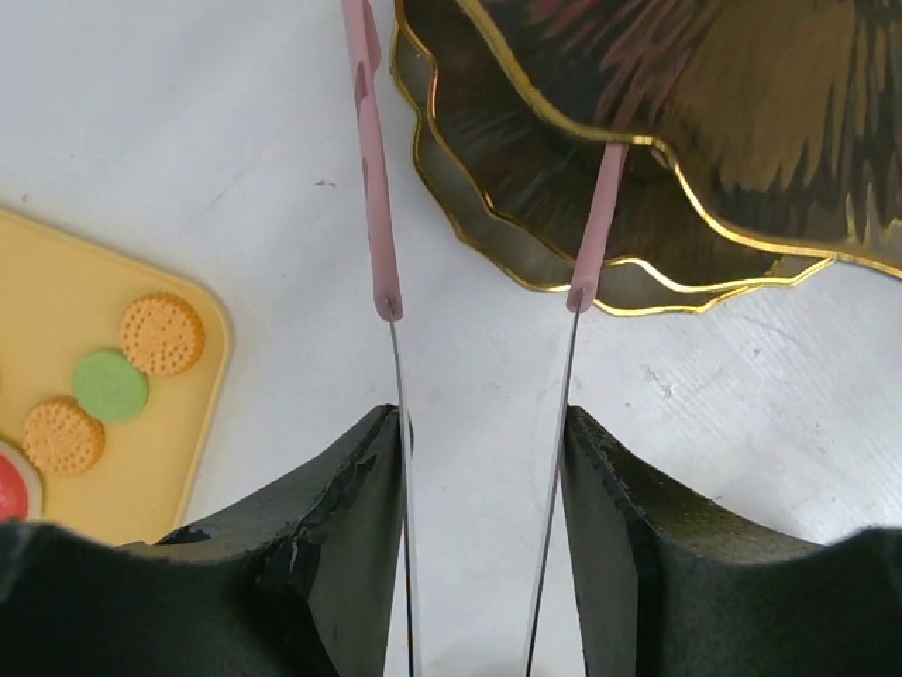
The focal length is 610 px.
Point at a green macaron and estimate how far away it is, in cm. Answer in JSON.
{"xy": [110, 387], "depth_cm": 36.2}
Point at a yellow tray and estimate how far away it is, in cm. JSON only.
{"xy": [35, 289], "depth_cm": 36.0}
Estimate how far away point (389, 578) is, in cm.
12.0
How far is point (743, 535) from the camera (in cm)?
7.3
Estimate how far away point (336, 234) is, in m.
0.349
